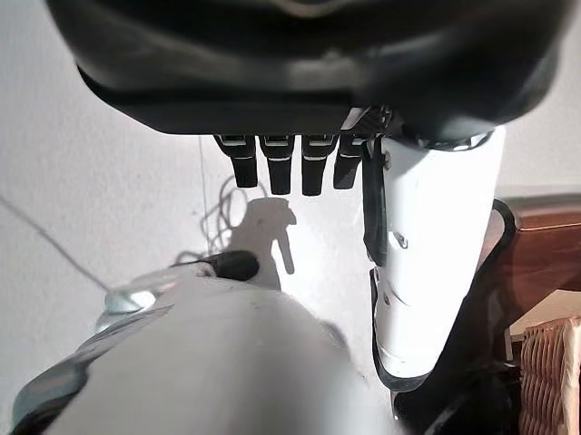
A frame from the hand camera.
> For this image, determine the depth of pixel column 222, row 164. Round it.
Roughly 0.64 m.
